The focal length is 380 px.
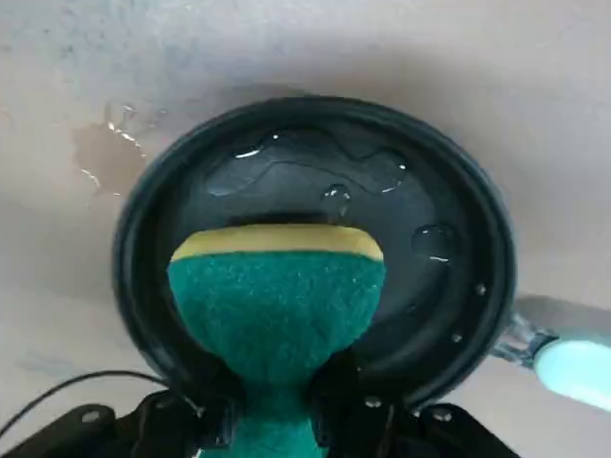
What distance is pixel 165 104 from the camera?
0.154 metres

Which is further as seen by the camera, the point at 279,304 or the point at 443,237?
the point at 443,237

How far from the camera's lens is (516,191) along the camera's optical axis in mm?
162

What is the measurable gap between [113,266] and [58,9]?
0.098 meters

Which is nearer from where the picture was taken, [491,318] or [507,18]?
[507,18]

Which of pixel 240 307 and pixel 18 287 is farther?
pixel 18 287

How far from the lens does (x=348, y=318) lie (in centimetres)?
12.1

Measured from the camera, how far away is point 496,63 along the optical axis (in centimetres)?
14.1

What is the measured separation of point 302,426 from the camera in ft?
0.408

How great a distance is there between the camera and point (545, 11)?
133mm

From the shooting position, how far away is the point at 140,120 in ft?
0.515

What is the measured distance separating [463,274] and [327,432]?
0.328ft

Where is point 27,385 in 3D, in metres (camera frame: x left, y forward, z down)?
(0.166, 0.226, 0.094)

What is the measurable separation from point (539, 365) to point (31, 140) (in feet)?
0.771

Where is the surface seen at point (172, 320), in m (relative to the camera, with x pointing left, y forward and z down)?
(0.065, 0.186, 0.045)

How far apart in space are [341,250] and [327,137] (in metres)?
0.054

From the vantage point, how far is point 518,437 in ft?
0.743
